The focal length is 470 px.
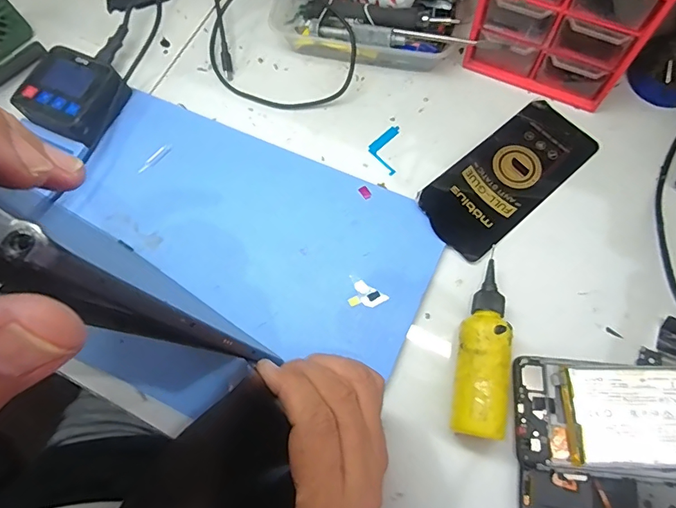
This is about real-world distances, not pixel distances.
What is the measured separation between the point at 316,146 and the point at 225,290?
147mm

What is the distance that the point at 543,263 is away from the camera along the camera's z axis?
1.177ft

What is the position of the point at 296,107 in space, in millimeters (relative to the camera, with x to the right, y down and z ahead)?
(-38, -133, 425)

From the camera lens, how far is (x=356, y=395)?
0.820 ft

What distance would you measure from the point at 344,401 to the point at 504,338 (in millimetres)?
130

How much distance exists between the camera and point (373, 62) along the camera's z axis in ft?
1.400

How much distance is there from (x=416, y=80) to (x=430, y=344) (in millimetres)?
239

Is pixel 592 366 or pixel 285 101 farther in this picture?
pixel 285 101

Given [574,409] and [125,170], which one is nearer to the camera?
[574,409]

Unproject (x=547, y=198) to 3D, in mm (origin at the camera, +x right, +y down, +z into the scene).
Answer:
(172, -46, 378)

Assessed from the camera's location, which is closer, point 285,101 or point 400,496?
point 400,496

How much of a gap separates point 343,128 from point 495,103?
0.444 feet

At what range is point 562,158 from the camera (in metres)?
0.387

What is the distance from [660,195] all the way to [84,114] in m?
0.472

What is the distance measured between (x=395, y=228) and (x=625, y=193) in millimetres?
189

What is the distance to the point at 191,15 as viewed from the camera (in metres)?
0.464

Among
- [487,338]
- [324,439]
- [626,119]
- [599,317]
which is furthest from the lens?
[626,119]

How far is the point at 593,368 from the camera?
1.048 feet

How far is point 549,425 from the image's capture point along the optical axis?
310 mm

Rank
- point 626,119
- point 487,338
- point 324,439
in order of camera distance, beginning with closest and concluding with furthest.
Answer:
1. point 324,439
2. point 487,338
3. point 626,119

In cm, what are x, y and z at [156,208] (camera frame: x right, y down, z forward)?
(-14.9, -3.7, 38.7)

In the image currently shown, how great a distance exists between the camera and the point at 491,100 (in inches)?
16.06

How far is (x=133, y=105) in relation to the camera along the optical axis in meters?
0.424
